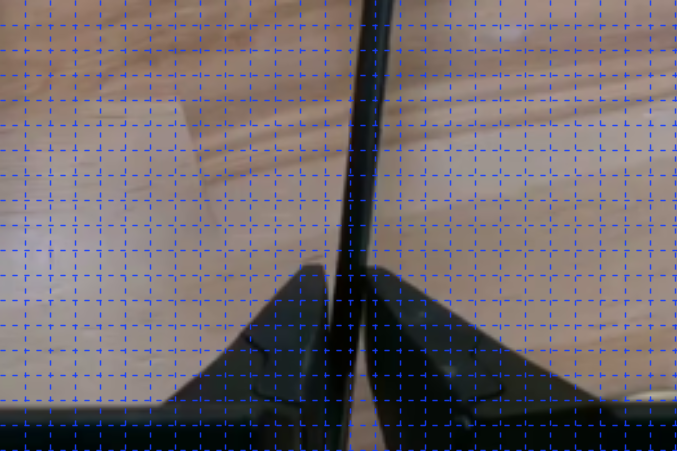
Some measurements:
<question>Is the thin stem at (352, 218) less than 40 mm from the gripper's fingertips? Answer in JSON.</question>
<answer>{"result": true}</answer>
